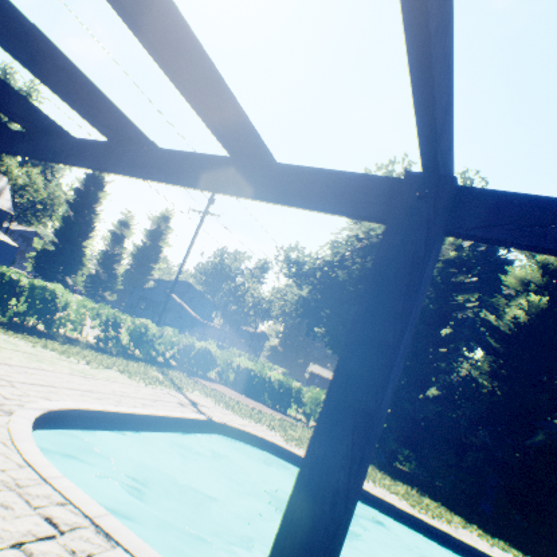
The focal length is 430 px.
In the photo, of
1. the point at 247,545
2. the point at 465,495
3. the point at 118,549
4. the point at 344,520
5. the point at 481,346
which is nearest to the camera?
the point at 344,520

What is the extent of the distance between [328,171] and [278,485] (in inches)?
542

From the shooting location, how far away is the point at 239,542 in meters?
12.9

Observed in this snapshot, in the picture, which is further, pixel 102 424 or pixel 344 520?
pixel 102 424

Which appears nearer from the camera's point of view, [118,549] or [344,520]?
[344,520]

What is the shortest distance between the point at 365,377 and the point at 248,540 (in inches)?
564

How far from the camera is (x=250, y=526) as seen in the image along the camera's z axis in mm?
13438

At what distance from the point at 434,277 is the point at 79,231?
37782 millimetres

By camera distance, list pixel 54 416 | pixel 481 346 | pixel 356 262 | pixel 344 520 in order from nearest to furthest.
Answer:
pixel 344 520 < pixel 54 416 < pixel 481 346 < pixel 356 262

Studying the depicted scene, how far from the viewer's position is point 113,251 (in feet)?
214

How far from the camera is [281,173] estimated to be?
68.7 inches

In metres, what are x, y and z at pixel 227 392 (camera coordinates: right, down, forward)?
(-2.83, 6.02, 22.68)

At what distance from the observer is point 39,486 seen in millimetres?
4592

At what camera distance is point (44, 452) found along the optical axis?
7.60 m

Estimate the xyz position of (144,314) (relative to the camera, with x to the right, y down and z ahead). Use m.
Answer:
(-21.17, 5.64, 64.78)

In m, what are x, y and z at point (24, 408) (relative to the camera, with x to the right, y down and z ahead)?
(-4.21, 2.16, 6.64)

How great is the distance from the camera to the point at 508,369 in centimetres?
2048

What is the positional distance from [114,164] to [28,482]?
169 inches

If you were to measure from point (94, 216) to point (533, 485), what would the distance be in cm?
4371

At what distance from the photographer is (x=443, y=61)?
112 centimetres

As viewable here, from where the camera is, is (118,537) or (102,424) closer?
(118,537)

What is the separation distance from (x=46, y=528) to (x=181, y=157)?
3.98 m

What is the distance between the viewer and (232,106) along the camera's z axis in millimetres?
1707
